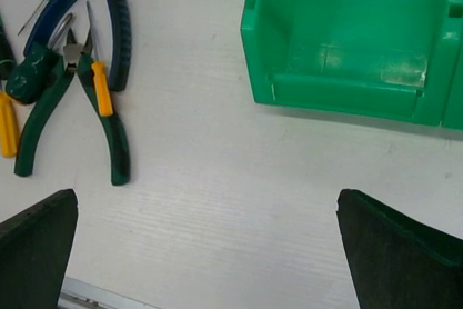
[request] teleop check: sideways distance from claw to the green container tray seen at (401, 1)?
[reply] 134 millimeters to the right
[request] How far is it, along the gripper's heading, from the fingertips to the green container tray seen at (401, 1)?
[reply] 182 millimeters
